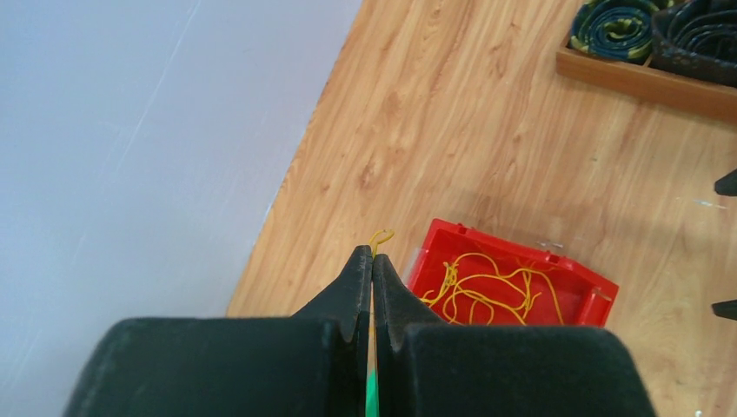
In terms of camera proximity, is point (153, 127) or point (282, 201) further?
point (282, 201)

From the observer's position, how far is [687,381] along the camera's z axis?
1.082ft

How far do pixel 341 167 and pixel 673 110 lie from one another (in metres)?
0.410

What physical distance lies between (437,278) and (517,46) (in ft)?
1.064

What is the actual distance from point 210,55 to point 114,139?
0.152 metres

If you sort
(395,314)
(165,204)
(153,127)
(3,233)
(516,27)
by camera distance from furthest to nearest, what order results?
1. (516,27)
2. (165,204)
3. (153,127)
4. (3,233)
5. (395,314)

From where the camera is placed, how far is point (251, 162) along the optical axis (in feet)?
1.826

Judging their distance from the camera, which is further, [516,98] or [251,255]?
[251,255]

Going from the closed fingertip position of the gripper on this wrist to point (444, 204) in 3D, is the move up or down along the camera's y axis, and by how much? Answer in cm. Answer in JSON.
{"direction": "up", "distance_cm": 2.8}

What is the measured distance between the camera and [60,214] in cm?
38.1

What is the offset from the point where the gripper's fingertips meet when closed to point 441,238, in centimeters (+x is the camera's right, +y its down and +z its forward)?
(7.2, 0.9, 25.3)

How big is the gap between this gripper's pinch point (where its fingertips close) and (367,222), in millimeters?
374

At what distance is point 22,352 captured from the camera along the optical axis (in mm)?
389

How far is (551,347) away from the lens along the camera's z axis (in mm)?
33

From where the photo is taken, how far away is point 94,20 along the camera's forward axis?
36.0 cm

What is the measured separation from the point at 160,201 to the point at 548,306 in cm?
46.8

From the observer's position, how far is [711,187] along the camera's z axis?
14.16 inches

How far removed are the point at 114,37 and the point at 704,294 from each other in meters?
0.622

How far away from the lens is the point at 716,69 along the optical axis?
1.077 feet

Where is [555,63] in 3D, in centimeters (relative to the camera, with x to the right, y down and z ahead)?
(22.5, -18.5, 46.3)

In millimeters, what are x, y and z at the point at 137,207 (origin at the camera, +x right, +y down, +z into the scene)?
(-282, -6, 443)

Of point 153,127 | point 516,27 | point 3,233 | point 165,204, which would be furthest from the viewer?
point 516,27

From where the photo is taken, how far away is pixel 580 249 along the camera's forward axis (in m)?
0.396

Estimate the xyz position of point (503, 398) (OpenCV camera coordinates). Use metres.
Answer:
(0.011, 0.015, 0.031)

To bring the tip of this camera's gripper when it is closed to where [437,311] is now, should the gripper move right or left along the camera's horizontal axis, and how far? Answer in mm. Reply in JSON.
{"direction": "right", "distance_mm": 73}

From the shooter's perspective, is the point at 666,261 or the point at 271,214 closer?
the point at 666,261

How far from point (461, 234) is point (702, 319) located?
227 millimetres
